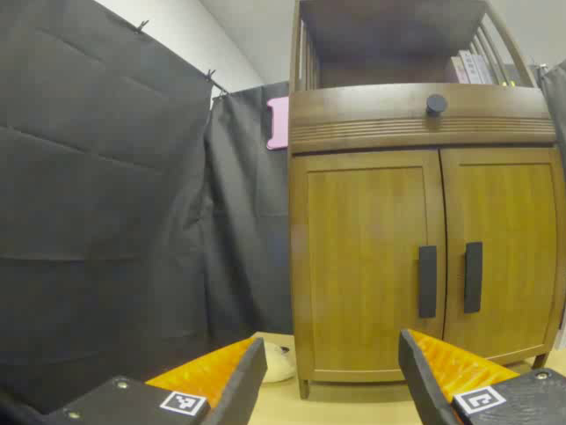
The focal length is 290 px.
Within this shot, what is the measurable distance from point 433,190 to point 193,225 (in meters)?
0.93

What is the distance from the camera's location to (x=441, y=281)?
0.44 metres

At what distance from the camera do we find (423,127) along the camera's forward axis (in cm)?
44.3

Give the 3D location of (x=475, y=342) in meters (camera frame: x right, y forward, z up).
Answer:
(0.371, 0.415, -0.313)

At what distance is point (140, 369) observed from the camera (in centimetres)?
78.7

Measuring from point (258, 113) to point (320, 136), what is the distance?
702 millimetres

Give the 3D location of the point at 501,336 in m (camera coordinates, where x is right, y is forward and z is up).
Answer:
(0.438, 0.403, -0.312)

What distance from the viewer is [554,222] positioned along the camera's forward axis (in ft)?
1.23

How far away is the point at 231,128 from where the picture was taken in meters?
1.12

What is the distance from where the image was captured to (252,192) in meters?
1.10

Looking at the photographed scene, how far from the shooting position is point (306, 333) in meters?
0.50

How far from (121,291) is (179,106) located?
33.37 inches

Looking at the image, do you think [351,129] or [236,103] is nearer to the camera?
[351,129]

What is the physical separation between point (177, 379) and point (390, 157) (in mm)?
477

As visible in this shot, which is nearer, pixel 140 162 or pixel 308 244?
pixel 308 244

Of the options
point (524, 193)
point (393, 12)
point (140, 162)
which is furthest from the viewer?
point (140, 162)

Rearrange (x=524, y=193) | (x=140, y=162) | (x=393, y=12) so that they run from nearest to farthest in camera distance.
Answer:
(x=524, y=193), (x=393, y=12), (x=140, y=162)

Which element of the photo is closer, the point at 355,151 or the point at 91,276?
the point at 355,151

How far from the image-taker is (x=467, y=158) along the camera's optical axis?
0.42 metres

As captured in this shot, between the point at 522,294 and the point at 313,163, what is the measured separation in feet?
1.73

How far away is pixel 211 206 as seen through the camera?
1134 mm

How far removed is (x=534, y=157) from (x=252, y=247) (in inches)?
38.85

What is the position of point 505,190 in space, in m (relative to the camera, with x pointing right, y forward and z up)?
(0.410, 0.401, 0.039)
